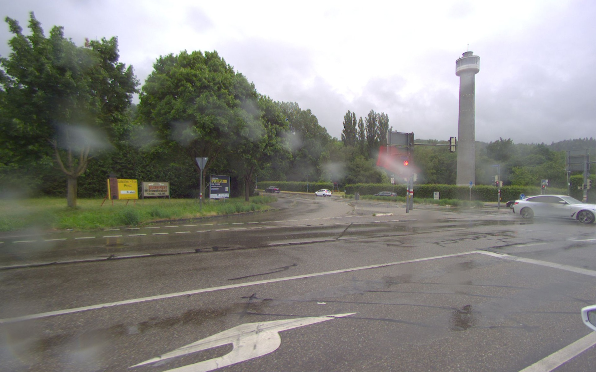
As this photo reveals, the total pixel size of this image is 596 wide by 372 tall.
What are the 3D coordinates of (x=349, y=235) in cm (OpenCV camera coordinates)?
(161, 148, 991)

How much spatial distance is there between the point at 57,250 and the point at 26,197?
90.8 feet

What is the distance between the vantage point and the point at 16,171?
1294 inches

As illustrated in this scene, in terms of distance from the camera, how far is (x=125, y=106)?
18.0m

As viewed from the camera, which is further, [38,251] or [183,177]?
[183,177]

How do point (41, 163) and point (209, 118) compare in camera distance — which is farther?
point (209, 118)

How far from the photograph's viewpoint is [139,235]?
43.4 feet

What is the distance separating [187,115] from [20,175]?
2698 centimetres

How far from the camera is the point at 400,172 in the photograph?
849 inches

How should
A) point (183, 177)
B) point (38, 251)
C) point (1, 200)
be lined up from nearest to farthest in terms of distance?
1. point (38, 251)
2. point (1, 200)
3. point (183, 177)

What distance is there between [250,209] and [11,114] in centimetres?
1265

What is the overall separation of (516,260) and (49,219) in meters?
14.6

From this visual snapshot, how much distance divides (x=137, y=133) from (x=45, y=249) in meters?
13.1

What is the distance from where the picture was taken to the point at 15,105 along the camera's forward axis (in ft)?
44.7

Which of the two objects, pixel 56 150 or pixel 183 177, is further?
pixel 183 177

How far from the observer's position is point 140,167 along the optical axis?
1562 inches

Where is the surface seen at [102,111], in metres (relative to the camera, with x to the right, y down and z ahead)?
(-11.50, -4.28, 17.75)

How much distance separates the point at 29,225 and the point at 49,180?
103ft

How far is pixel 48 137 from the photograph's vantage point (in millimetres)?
15091

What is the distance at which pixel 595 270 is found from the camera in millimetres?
5941

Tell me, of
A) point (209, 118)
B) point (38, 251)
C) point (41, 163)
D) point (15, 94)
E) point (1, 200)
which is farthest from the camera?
point (1, 200)

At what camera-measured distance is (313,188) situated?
77.4 metres

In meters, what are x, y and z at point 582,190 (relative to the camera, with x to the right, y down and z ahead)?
(39.45, 0.28, 42.70)
